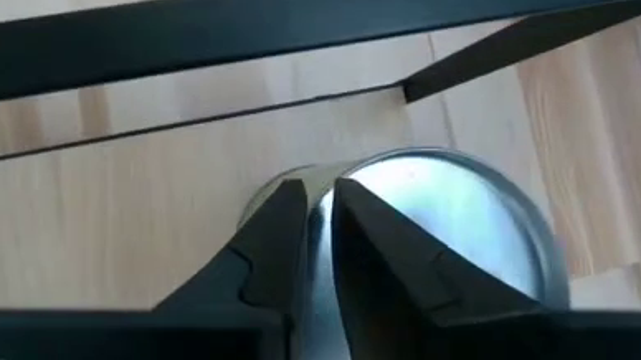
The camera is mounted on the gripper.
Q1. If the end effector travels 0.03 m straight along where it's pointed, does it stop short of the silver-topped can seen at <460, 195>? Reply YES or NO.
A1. NO

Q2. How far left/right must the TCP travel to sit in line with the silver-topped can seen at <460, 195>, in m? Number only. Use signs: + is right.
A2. 0.03

